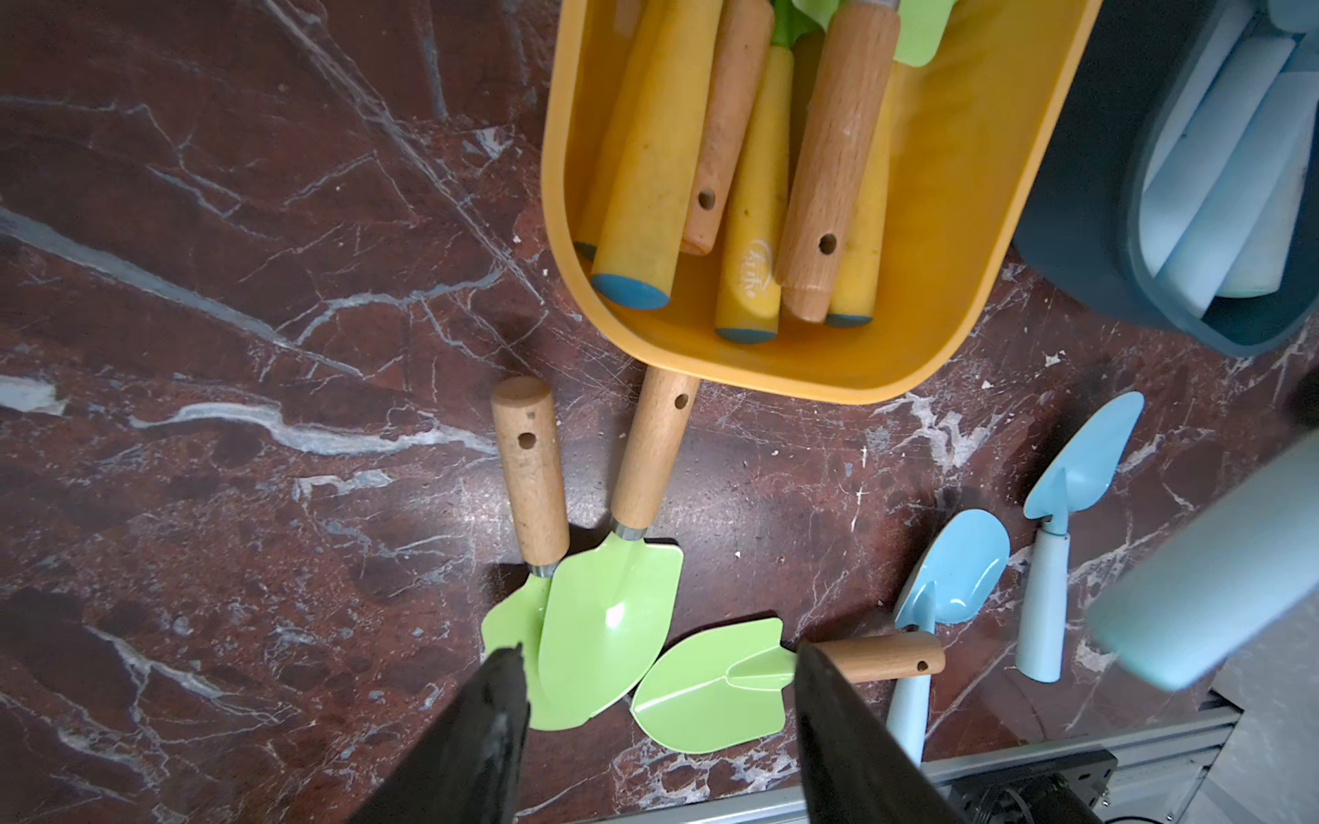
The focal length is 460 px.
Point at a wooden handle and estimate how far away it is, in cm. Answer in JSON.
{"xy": [524, 402], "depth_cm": 16.8}
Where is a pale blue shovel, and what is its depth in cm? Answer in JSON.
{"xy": [1074, 482], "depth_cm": 30.9}
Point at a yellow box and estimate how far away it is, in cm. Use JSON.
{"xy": [982, 101], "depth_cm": 18.0}
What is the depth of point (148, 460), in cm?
17.2
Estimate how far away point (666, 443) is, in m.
0.196
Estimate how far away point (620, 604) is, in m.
0.240
